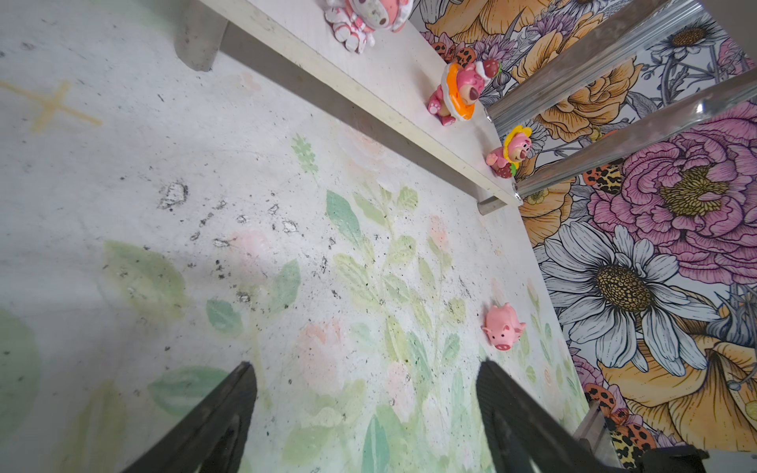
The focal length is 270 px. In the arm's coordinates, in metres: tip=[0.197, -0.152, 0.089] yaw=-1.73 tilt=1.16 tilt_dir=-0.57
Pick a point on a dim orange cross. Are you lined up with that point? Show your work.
Dim orange cross: at (59, 95)
Going straight down, the gripper lands at: (264, 387)
Error right in the picture: about -0.127 m
Error up in the picture: about 0.113 m
Picture right, in the arm's axes = (cos(yaw), sin(yaw)) = (cos(-1.73), sin(-1.73)) = (-0.159, -0.987)
Picture up, in the arm's axes = (-sin(yaw), cos(yaw)) = (0.987, -0.159)
Move = error right * picture right + error up * picture up = -0.127 * (-0.159, -0.987) + 0.113 * (0.987, -0.159) = (0.132, 0.107) m
New position = tip + move = (0.197, -0.152) + (0.132, 0.107) = (0.329, -0.045) m
Distance to move = sqrt(0.132^2 + 0.107^2) = 0.170 m
Lined up (within 0.02 m)? 0.170 >= 0.02, so no
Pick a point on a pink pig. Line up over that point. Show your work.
Pink pig: at (503, 329)
Going straight down, the gripper lands at: (264, 387)
Error right in the picture: about 0.278 m
Error up in the picture: about 0.060 m
Picture right, in the arm's axes = (cos(yaw), sin(yaw)) = (cos(-1.73), sin(-1.73)) = (-0.159, -0.987)
Picture up, in the arm's axes = (-sin(yaw), cos(yaw)) = (0.987, -0.159)
Move = error right * picture right + error up * picture up = 0.278 * (-0.159, -0.987) + 0.060 * (0.987, -0.159) = (0.015, -0.284) m
New position = tip + move = (0.197, -0.152) + (0.015, -0.284) = (0.212, -0.436) m
Distance to move = sqrt(0.015^2 + (-0.284)^2) = 0.284 m
Lined up to begin with (within 0.02 m)? 0.284 >= 0.02, so no
